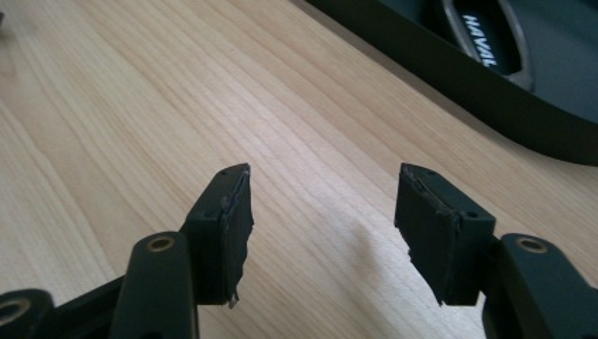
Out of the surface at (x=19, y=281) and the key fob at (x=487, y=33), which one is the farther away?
The key fob at (x=487, y=33)
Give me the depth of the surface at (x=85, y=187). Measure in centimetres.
15.3 cm
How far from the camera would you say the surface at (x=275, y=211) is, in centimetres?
14.5 cm
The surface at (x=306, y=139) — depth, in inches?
6.3 in
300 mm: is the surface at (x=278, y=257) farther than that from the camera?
No
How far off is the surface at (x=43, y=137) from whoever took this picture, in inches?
6.5 in
